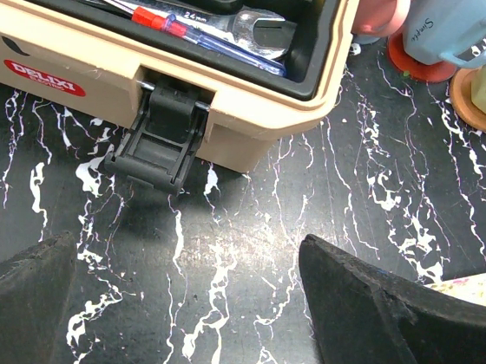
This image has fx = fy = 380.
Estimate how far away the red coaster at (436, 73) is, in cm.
44.1
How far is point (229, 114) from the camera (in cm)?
22.5
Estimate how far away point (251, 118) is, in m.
0.22
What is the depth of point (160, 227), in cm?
37.7
